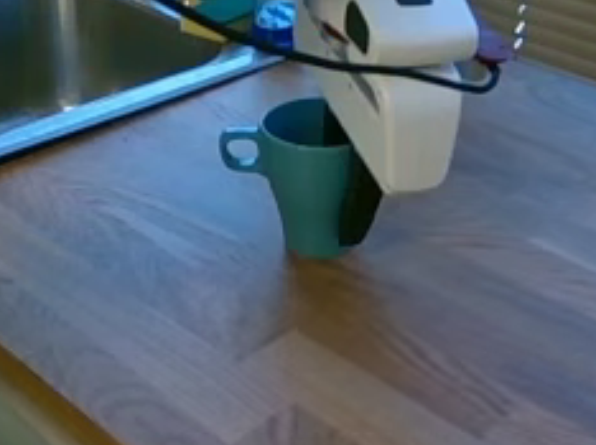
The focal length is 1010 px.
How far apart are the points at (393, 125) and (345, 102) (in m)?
0.084
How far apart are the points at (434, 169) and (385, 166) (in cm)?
2.9
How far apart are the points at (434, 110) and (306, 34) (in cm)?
16.7
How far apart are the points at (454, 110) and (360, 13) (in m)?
0.075
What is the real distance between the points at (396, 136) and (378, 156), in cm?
3.0
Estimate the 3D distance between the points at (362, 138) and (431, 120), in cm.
5.9
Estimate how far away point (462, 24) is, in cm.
54.8
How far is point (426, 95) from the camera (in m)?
0.549
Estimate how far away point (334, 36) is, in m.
0.602
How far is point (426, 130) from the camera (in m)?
0.557
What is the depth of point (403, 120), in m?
0.550
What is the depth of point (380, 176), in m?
0.578
